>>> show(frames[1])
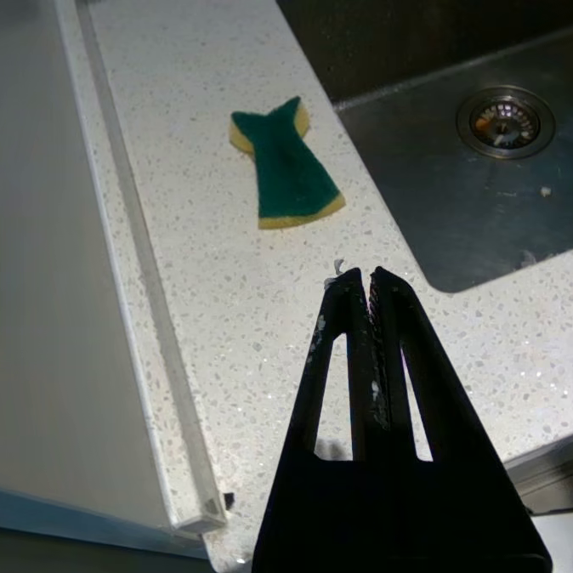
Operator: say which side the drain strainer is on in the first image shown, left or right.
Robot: right
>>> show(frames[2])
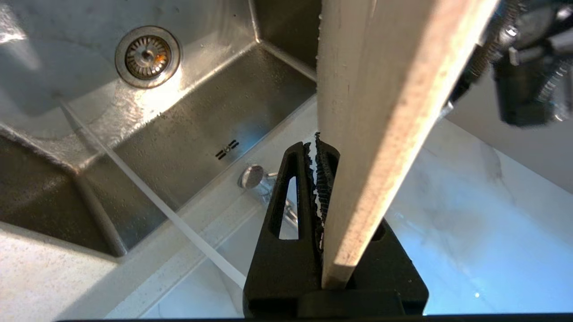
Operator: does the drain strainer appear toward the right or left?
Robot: left
